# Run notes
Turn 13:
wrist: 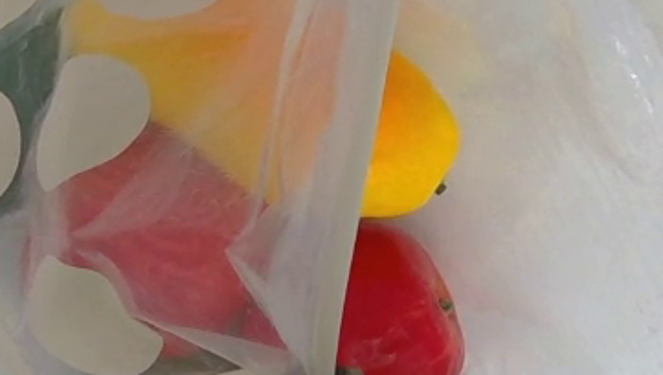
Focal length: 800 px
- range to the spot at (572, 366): 0.320 meters
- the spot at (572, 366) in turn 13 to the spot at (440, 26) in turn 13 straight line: 0.147 meters
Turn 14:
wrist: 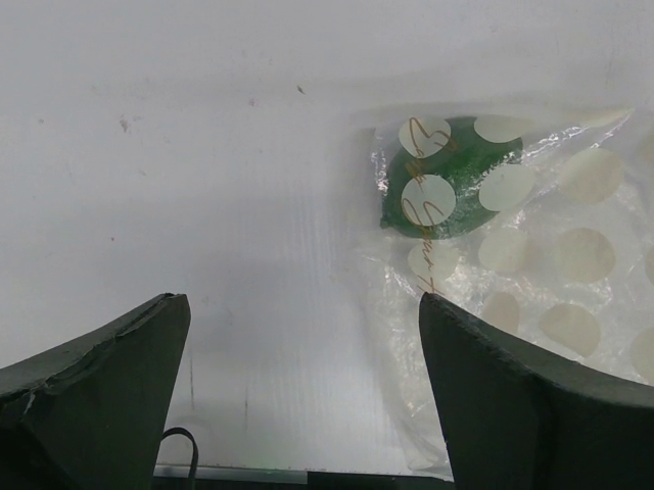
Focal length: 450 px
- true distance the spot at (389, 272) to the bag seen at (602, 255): 0.130 meters
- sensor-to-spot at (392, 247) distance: 0.312 meters
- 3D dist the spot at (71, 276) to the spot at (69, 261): 0.011 meters
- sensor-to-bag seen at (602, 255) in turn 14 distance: 0.275 meters
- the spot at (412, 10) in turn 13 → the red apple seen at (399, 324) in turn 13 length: 0.106 meters
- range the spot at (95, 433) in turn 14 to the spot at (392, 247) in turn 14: 0.247 meters
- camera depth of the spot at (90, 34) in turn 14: 0.327 meters
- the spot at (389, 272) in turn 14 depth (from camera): 0.312 meters
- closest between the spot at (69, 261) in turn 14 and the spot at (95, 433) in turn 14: The spot at (95, 433) in turn 14
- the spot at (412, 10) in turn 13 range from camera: 0.277 meters
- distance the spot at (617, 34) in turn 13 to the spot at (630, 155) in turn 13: 0.043 meters
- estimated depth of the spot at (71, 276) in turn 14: 0.331 meters
